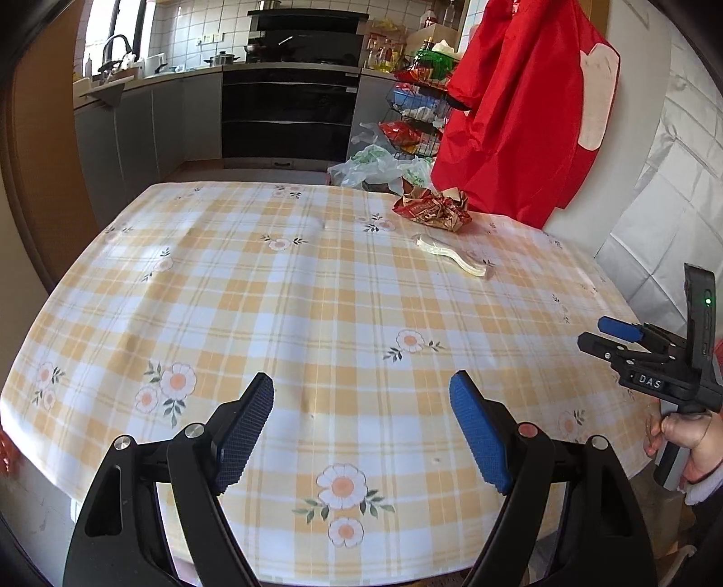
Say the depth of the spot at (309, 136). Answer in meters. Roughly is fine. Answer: 1.6
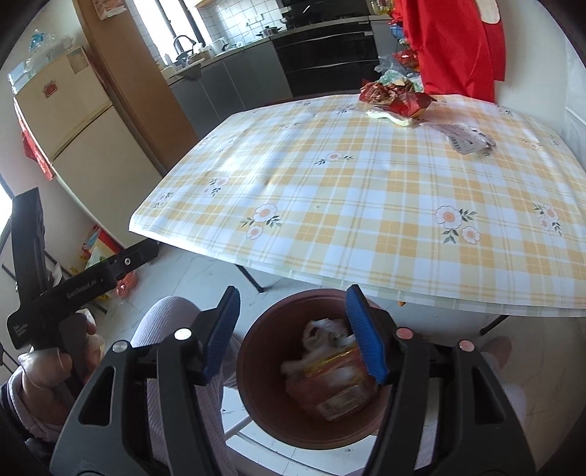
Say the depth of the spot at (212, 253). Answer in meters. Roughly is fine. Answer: 0.3
